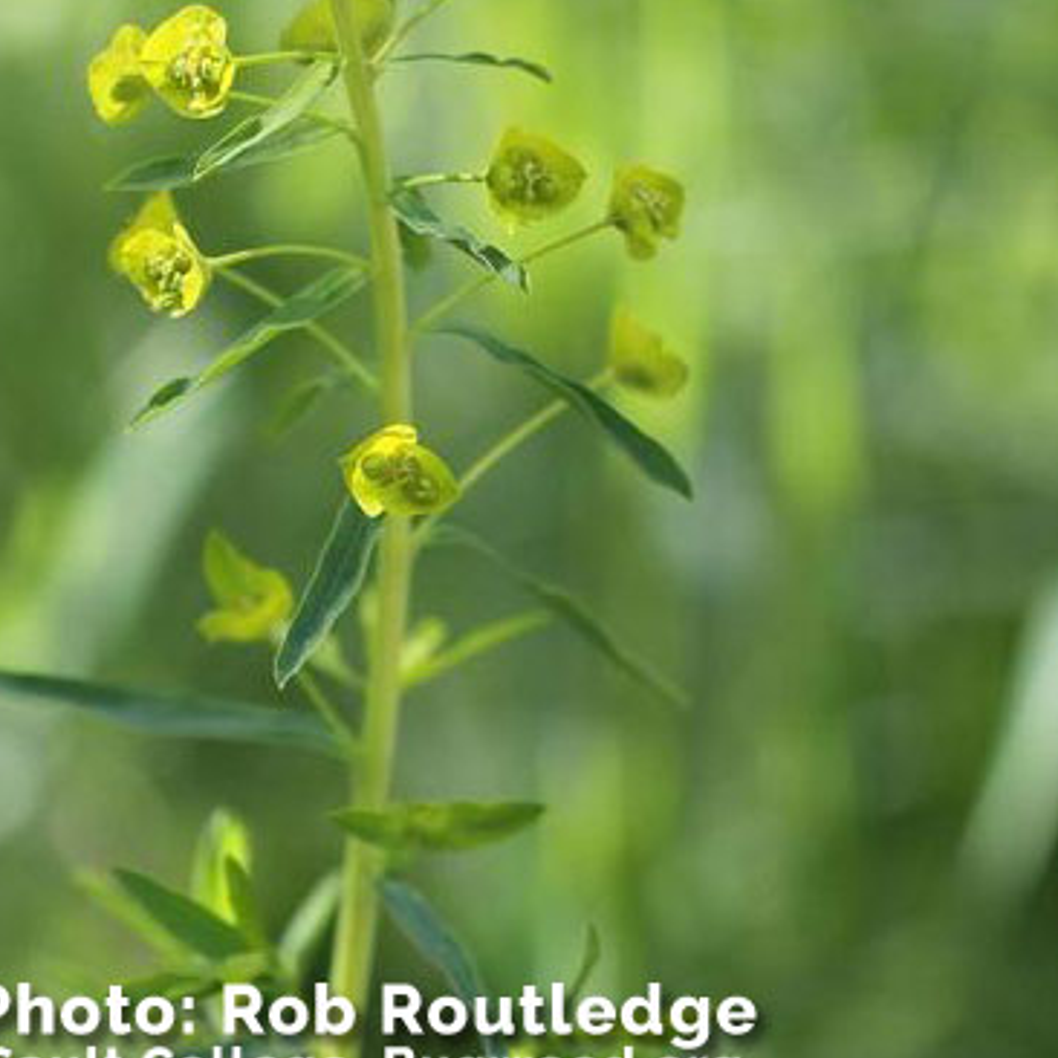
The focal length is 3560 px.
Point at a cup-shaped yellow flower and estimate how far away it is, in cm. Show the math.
Position in the image: (160, 258)
Opposite edges: (140, 212), (186, 313)
Size in pixels = sqrt((186 - 140)**2 + (313 - 212)**2) = 111 px
Physical size ~ 1.4 cm
Depth = focal length * physical size / size in pixels = 3560 * 1.4 / 111 = 44.9 cm
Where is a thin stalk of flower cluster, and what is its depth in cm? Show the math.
Position in the image: (307, 328)
Opposite edges: (218, 267), (377, 383)
Size in pixels = sqrt((377 - 218)**2 + (383 - 267)**2) = 197 px
Physical size ~ 2.5 cm
Depth = focal length * physical size / size in pixels = 3560 * 2.5 / 197 = 45.2 cm
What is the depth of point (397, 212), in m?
0.425
